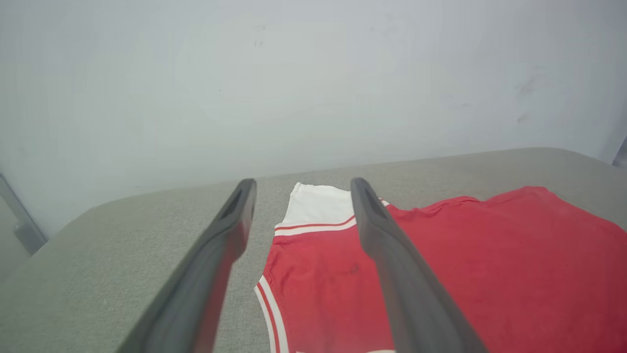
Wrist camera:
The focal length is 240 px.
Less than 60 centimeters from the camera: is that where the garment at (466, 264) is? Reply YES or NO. YES
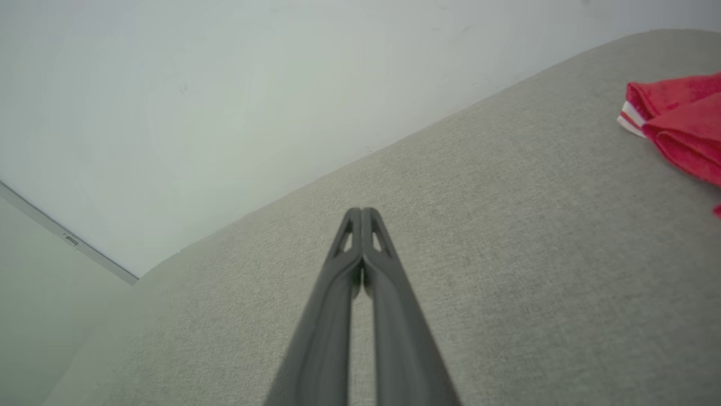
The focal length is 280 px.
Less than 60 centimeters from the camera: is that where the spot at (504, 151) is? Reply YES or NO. YES
